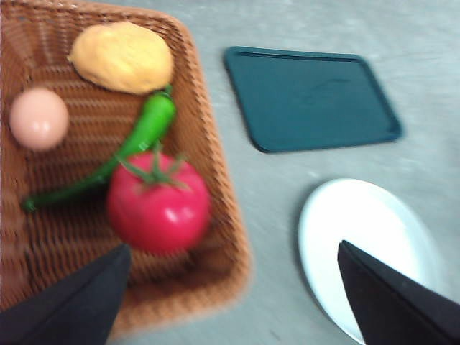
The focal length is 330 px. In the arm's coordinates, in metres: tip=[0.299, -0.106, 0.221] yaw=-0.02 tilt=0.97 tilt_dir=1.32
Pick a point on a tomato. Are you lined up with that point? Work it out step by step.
Tomato: at (159, 205)
Going straight down, the gripper lands at: (176, 312)
Gap right in the image ≈ -0.024 m
Gap up in the image ≈ 0.067 m
Image right, in the arm's axes = (cos(yaw), sin(yaw)) = (cos(-0.02), sin(-0.02)) = (1.000, -0.020)
Image up, in the arm's axes = (-sin(yaw), cos(yaw)) = (0.020, 1.000)
Move = gap right × image right + gap up × image up = -0.024 × (1.000, -0.020) + 0.067 × (0.020, 1.000) = (-0.023, 0.067) m
New position = tip + move = (0.299, -0.106) + (-0.023, 0.067) = (0.276, -0.039) m
Distance to move = √((-0.023)² + 0.067²) = 0.071 m
Lined up (within 0.02 m)? 0.071 ≥ 0.02, so no
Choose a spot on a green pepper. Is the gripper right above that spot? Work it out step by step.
Green pepper: at (144, 133)
Going straight down, the gripper lands at: (176, 312)
Gap right in the image ≈ -0.044 m
Gap up in the image ≈ 0.156 m
Image right, in the arm's axes = (cos(yaw), sin(yaw)) = (cos(-0.02), sin(-0.02)) = (1.000, -0.020)
Image up, in the arm's axes = (-sin(yaw), cos(yaw)) = (0.020, 1.000)
Move = gap right × image right + gap up × image up = -0.044 × (1.000, -0.020) + 0.156 × (0.020, 1.000) = (-0.041, 0.157) m
New position = tip + move = (0.299, -0.106) + (-0.041, 0.157) = (0.258, 0.051) m
Distance to move = √((-0.041)² + 0.157²) = 0.162 m
Lined up (within 0.02 m)? 0.162 ≥ 0.02, so no
